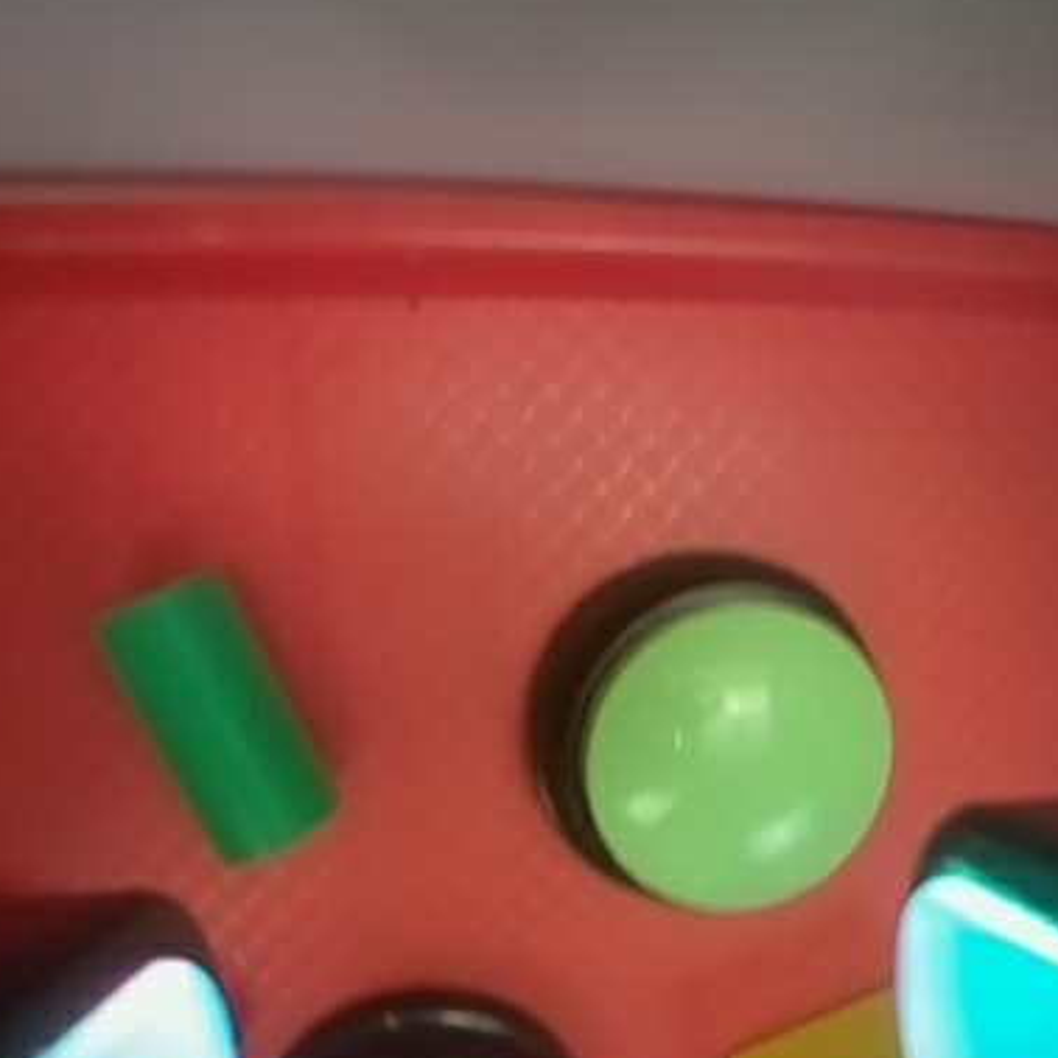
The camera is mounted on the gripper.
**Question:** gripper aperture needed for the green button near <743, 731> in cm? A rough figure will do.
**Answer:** about 7 cm

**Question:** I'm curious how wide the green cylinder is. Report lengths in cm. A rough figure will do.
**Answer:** about 3 cm

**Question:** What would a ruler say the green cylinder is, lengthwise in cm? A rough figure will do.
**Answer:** about 6 cm

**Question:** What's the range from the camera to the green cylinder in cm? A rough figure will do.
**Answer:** about 18 cm

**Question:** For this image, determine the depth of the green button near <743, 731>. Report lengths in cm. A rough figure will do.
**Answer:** about 20 cm

